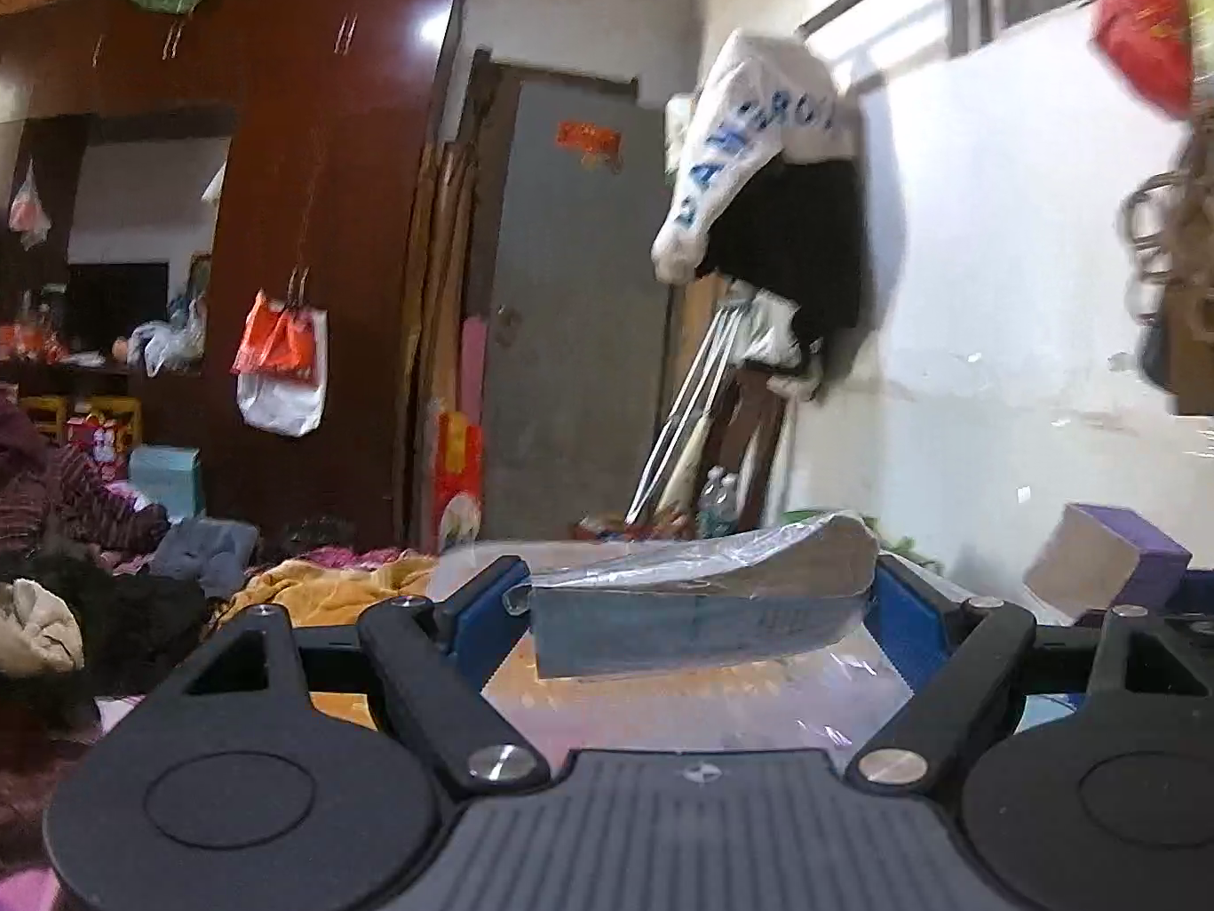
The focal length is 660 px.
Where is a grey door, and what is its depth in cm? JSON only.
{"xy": [572, 320], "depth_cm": 270.3}
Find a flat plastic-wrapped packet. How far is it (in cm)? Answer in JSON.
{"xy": [696, 609], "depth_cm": 13.3}
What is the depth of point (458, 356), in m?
2.60
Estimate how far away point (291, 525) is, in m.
2.08
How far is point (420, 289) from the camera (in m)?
2.39
